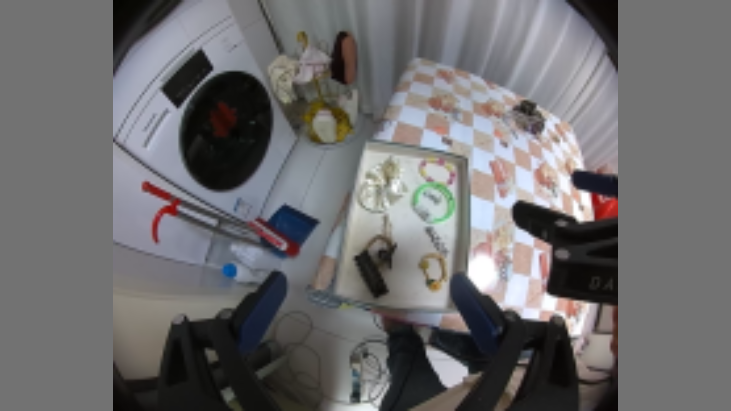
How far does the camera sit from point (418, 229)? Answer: 34.0 cm
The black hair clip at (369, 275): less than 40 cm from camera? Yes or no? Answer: Yes
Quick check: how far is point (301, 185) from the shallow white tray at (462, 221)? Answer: 90.3 cm
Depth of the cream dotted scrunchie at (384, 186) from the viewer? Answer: 34.4 cm
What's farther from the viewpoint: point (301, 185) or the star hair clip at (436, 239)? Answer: Point (301, 185)
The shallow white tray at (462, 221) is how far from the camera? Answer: 32.9 cm
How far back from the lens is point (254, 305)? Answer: 7.0 cm
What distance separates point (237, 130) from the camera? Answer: 60.4 cm
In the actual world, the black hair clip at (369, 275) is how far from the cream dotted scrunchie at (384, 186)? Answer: 15.6 cm
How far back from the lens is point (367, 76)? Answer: 83.6 cm
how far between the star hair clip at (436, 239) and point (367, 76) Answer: 93.1 cm
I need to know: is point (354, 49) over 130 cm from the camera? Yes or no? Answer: No
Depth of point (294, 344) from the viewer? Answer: 77.6 cm
